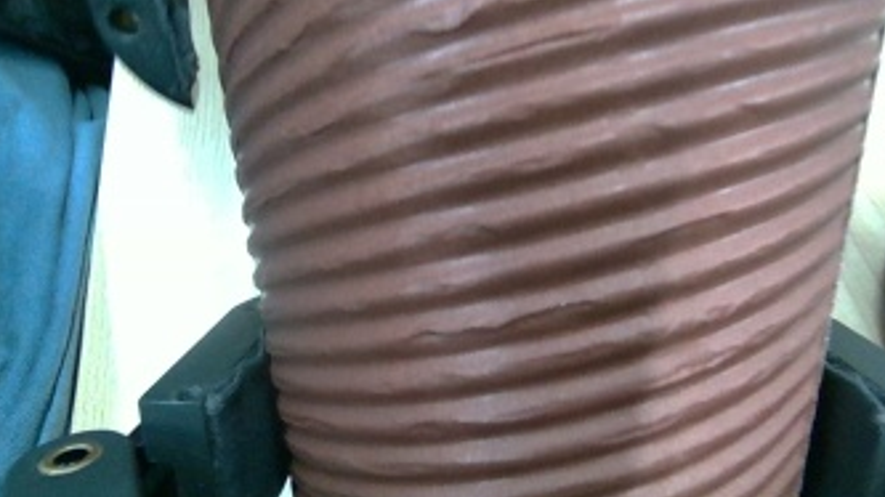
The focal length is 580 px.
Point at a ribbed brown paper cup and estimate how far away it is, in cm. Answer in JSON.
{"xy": [546, 152], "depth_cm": 4.6}
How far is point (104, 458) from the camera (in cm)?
6.2
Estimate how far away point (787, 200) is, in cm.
5.1
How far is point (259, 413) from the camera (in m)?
0.072
